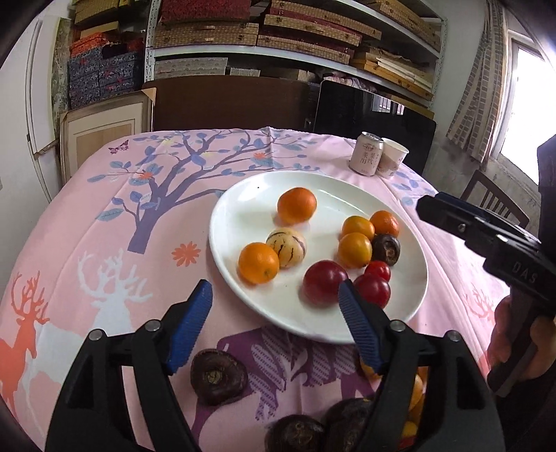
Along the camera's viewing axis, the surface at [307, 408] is 120 millimetres out.
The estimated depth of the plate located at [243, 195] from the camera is 265 millimetres.
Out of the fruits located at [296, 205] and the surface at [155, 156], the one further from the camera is the surface at [155, 156].
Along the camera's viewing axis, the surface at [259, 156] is 427 millimetres out.
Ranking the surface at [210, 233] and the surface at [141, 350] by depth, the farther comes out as the surface at [210, 233].
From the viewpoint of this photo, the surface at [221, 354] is 130 millimetres away.
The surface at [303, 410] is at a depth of 118 millimetres.
